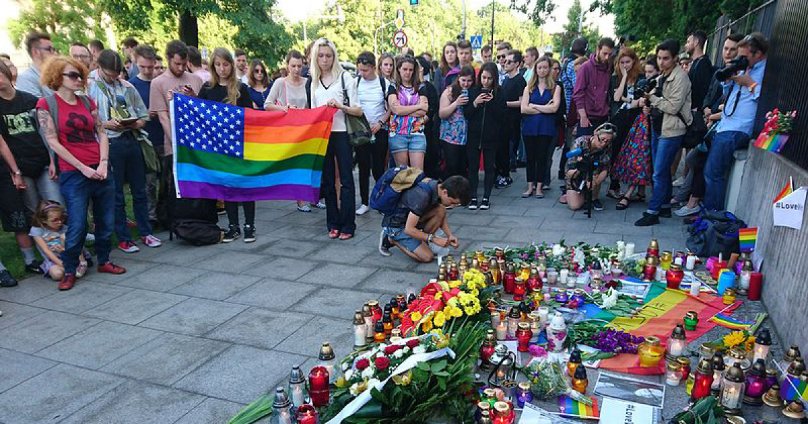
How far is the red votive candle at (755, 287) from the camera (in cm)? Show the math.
Endpoints: (757, 271), (753, 300)
Actual size ≈ 24.6 cm
Size in pixels = √((757 − 753)² + (300 − 271)²) = 29 px
Focal length ≈ 540 px
Depth = focal length × actual size / size in pixels = 540 × 24.6 / 29 = 458.1 cm
